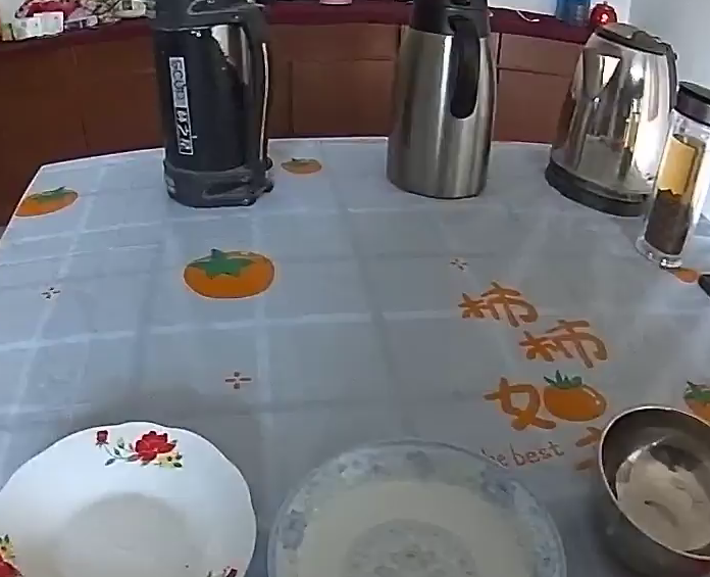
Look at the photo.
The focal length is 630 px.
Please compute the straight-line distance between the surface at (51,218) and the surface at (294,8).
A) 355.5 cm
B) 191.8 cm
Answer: B
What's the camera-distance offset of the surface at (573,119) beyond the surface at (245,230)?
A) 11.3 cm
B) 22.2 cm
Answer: A
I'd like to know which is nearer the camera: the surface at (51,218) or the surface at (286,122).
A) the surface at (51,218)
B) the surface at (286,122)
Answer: A
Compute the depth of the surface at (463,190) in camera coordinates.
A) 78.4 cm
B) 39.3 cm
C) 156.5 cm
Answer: A
